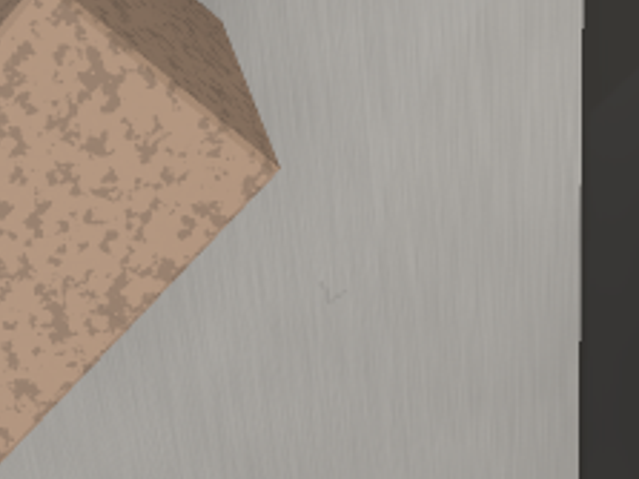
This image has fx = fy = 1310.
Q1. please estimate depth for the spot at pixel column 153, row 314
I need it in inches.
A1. 8.9 in.

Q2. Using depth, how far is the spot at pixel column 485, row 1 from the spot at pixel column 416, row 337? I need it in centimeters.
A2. 6.0 cm.

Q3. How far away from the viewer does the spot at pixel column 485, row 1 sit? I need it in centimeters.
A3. 21.3 cm.

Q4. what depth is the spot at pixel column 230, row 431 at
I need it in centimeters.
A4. 23.9 cm.

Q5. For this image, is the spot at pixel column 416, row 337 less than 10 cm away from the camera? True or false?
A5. False.

